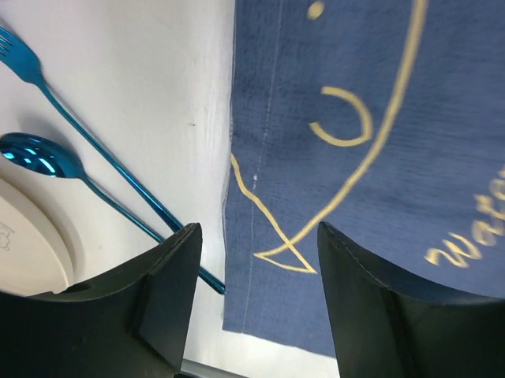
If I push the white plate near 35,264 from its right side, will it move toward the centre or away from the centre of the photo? Away from the centre
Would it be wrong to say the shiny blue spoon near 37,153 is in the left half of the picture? No
